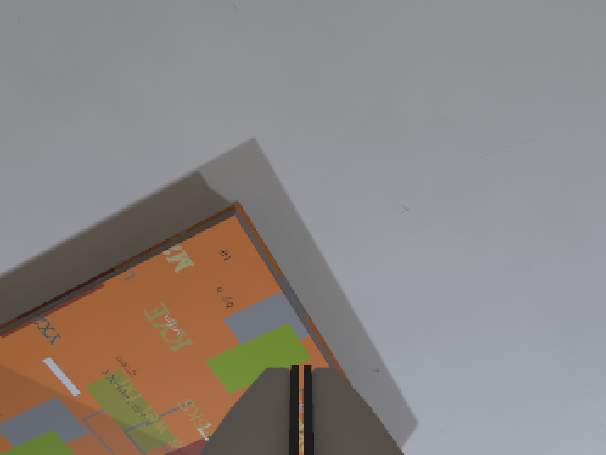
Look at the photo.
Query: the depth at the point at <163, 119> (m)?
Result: 0.206 m.
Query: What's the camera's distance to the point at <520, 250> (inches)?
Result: 9.0 in.
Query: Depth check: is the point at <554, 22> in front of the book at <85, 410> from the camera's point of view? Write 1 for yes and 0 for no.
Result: 1
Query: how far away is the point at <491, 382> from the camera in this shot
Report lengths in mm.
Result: 255 mm.
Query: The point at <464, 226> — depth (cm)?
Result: 22.3 cm.
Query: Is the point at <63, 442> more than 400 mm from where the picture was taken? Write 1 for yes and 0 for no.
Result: 0
